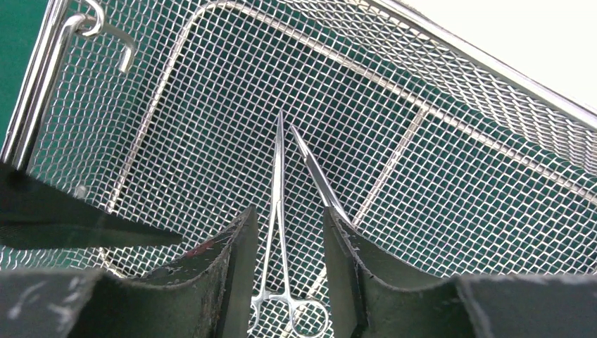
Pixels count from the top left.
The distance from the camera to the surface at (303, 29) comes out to 185mm.
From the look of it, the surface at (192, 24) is 191mm from the camera.
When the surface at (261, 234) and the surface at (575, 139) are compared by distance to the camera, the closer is the surface at (575, 139).
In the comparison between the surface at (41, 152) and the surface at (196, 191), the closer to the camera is the surface at (41, 152).
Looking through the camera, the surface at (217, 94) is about 196mm away.
